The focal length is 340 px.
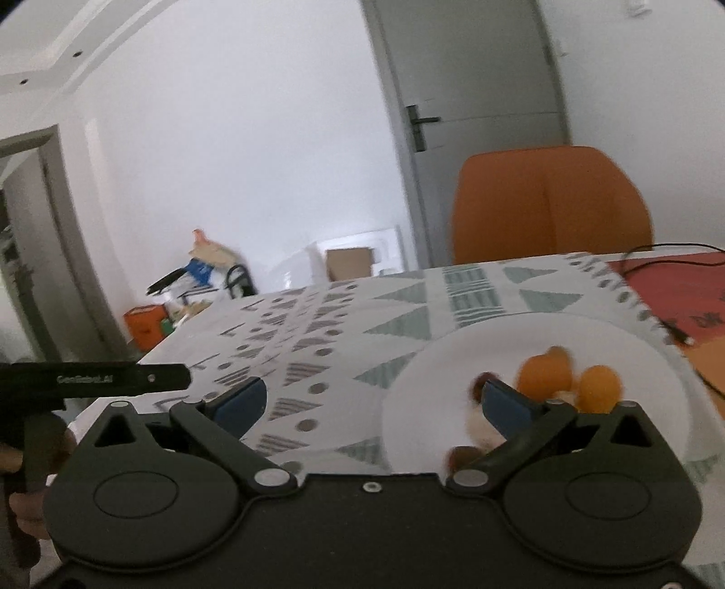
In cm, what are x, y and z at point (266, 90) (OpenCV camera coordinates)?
(-57.6, -113.0, 151.1)

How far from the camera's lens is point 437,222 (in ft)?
5.519

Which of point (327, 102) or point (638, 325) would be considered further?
point (327, 102)

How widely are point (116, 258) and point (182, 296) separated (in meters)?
0.920

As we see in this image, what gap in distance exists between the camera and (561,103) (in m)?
1.289

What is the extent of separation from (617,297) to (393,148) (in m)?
1.475

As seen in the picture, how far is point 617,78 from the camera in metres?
0.757

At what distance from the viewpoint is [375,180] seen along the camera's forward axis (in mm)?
1650

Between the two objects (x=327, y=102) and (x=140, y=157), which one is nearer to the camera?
(x=327, y=102)

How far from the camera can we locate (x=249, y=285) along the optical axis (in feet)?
6.562

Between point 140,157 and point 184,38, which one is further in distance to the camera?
point 140,157

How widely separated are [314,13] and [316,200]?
1.077 metres

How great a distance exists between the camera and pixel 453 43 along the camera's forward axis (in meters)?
1.267

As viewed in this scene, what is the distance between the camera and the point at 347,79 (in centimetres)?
143.5

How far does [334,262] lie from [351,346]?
1.492 m

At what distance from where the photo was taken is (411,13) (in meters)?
1.221

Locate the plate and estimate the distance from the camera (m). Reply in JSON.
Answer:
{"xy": [612, 338], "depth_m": 0.219}

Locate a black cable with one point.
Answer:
(655, 262)

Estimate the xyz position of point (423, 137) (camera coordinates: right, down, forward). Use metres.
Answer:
(0.247, -0.797, 1.510)
